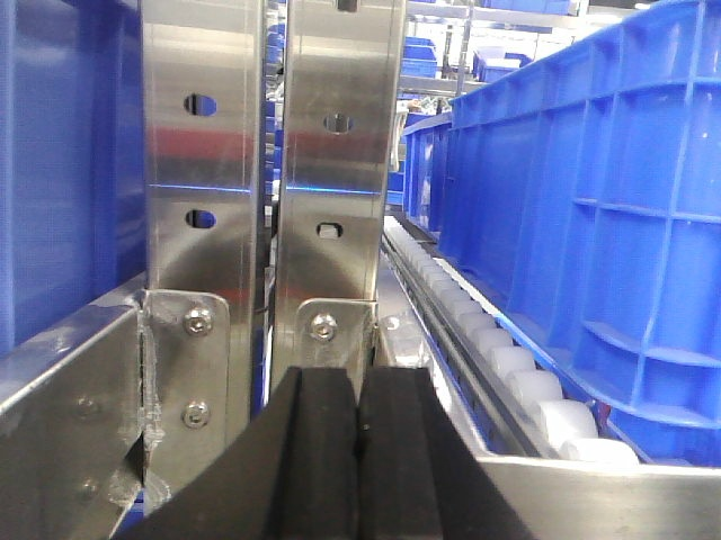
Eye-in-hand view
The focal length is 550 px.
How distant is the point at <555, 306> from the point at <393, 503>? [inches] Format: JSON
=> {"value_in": 8.8}
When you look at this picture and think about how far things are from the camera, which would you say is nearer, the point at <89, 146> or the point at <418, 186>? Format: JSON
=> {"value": "point at <89, 146>"}
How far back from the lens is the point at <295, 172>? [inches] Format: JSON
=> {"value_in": 8.9}
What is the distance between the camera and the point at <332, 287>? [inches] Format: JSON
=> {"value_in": 9.4}
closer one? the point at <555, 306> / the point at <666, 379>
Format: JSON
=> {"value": "point at <666, 379>"}
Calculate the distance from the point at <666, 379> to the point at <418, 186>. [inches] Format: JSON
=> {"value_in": 27.0}
